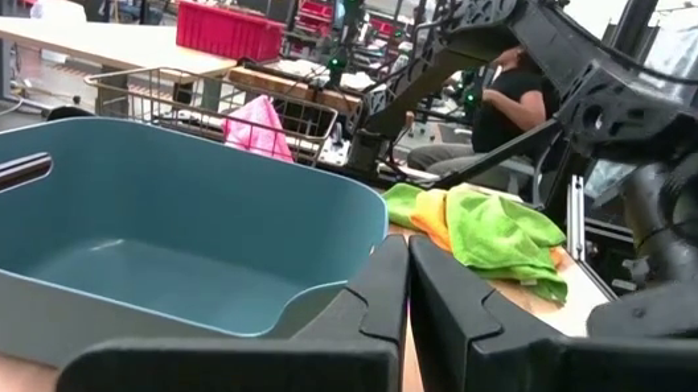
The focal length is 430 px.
**Question:** Say which is more distant from the camera: the spot at pixel x=311, y=317 or the spot at pixel x=4, y=73.
**Answer:** the spot at pixel x=4, y=73

**Question:** Estimate the camera's range to the spot at pixel x=269, y=45.
**Answer:** Somewhere near 221.4 centimeters.

**Question:** How far is the spot at pixel x=422, y=44 from me, looking through this camera?
**Answer:** Close to 56.1 centimeters.

**Question:** How far are the spot at pixel x=131, y=147 and the spot at pixel x=269, y=45 from each other?
**Answer:** Roughly 196.6 centimeters in a straight line.

